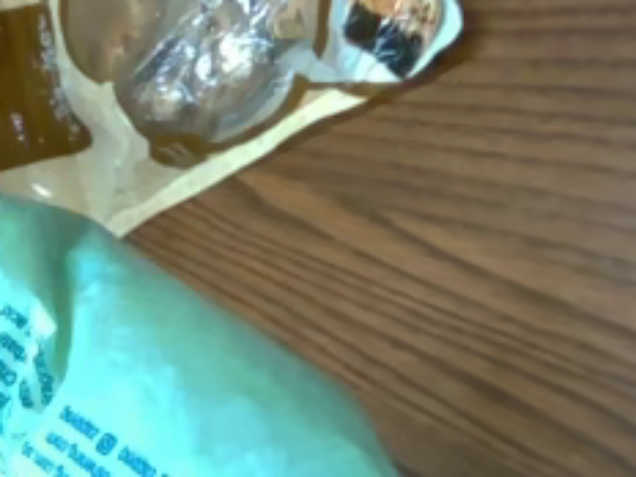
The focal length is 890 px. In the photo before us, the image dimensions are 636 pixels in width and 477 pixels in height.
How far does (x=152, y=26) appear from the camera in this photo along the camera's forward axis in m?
0.358

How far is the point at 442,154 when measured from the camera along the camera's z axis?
296 millimetres

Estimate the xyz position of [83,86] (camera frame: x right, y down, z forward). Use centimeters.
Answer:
(-9.5, -6.1, 35.4)

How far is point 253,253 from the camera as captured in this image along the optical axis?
336 mm

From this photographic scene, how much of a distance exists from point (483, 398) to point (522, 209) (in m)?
0.057

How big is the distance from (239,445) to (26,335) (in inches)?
1.05

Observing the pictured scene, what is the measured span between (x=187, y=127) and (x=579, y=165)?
0.481 ft

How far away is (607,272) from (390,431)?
0.268 ft

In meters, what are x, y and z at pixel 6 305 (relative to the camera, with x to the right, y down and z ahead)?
(-0.033, 0.007, 0.091)

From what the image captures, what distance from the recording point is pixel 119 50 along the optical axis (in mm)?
360

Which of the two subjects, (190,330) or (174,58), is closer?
(190,330)

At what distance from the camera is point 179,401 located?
8.2 cm

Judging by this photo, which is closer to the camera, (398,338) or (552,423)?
(552,423)

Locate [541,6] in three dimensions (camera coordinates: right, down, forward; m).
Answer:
(0.066, -0.069, 0.286)

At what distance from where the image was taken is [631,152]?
0.852 ft

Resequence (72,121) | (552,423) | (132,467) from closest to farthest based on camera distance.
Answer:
(132,467) < (552,423) < (72,121)

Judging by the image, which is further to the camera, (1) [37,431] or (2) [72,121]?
(2) [72,121]

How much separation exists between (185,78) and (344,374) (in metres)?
0.127

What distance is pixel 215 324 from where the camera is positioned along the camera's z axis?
0.094 m

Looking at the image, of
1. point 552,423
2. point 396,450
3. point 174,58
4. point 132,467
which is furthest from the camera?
point 174,58

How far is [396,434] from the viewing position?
11.21 inches

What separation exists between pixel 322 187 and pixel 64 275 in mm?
229

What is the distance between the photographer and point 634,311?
0.251m
